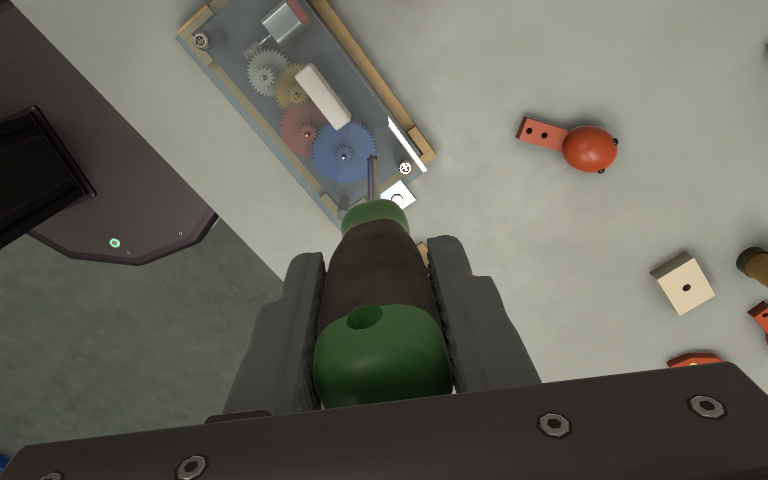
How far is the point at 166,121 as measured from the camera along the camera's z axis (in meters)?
0.355

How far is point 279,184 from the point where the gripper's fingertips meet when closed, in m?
0.234

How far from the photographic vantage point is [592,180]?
0.384 meters

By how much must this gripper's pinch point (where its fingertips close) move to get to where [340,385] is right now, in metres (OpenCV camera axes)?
(-0.007, 0.021, -0.057)

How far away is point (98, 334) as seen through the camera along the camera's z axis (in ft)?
4.508

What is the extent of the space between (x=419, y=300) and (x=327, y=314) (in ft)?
0.077

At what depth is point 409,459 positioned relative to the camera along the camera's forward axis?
0.214ft

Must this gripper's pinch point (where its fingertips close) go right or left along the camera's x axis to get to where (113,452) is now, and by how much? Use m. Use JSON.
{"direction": "left", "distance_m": 0.038}

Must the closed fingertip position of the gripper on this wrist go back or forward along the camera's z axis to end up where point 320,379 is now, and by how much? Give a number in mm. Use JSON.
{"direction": "back", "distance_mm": 54}

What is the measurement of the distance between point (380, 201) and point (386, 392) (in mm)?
94

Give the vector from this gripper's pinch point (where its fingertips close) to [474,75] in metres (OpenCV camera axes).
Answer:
(0.066, -0.127, 0.185)

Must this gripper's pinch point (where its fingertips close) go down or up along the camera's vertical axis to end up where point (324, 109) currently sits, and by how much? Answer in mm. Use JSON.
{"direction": "up", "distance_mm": 88}

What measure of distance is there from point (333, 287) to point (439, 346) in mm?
37

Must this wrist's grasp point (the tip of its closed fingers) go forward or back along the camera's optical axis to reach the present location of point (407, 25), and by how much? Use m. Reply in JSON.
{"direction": "forward", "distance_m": 0.170}

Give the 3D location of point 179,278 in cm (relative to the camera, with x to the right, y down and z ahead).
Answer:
(-54.3, 10.2, 130.9)

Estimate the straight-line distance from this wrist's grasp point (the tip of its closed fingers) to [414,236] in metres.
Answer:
0.238

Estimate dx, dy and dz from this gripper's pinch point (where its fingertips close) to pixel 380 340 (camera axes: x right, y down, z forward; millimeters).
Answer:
(1, 11, -57)

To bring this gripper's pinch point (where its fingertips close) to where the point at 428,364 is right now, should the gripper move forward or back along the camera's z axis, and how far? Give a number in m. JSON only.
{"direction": "back", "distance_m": 0.056}

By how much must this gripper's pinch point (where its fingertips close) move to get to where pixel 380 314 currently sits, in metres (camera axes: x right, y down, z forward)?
(0.001, 0.008, -0.046)

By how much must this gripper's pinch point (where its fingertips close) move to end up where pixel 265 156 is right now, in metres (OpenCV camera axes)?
(-0.087, -0.073, 0.205)
